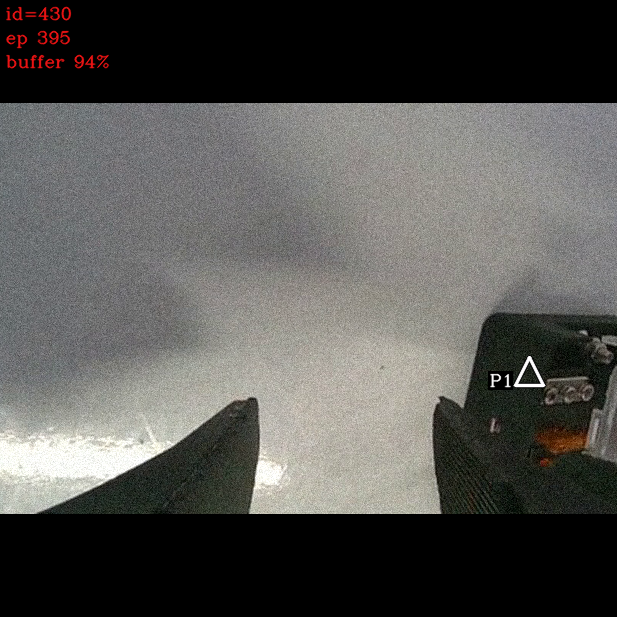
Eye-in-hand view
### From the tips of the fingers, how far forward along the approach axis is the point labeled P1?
3.2 cm

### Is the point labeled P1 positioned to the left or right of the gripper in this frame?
Right

